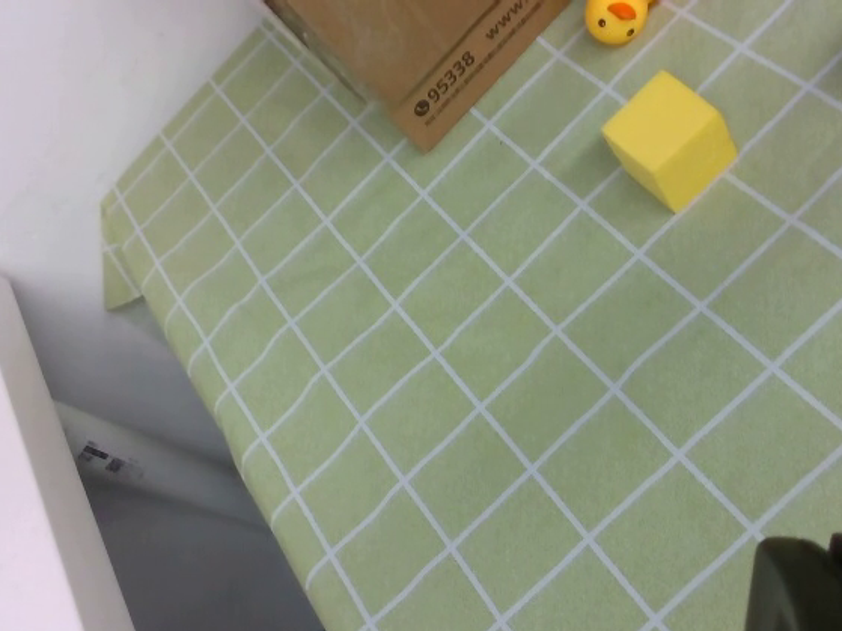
Quick one: the small yellow foam cube at x=671, y=139 wider than 6.2 centimeters? No
Image-space vertical direction needed to move the small yellow foam cube at x=671, y=139 onto the rubber duck: up or down? Up
